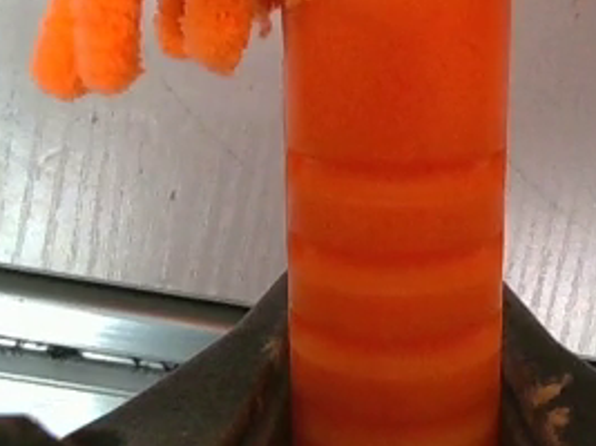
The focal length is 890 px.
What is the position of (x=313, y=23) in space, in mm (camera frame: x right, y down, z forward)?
(2, -20, 88)

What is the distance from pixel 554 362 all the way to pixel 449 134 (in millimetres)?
30

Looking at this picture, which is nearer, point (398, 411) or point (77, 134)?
point (398, 411)

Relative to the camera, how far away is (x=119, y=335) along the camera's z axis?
0.199 metres

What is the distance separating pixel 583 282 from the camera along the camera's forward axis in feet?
0.625

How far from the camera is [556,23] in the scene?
0.582ft

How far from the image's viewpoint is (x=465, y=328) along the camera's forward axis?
0.303ft

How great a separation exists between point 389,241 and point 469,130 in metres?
0.014

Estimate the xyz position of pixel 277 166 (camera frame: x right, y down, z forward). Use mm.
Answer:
(-4, -12, 188)

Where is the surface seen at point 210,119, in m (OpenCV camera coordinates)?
(-0.018, -0.022, 0.186)

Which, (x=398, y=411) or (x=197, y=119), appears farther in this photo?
(x=197, y=119)

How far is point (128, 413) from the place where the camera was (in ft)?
0.282

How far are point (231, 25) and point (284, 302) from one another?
0.046 metres

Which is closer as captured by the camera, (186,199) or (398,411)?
(398,411)

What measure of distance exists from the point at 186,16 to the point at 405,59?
2.2cm

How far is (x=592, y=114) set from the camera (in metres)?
0.181

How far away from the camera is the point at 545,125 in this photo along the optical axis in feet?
0.599

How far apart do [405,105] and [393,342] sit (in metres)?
0.024

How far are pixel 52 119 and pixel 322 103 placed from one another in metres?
0.111

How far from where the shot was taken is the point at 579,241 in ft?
0.618

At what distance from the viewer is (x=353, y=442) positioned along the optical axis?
95 mm
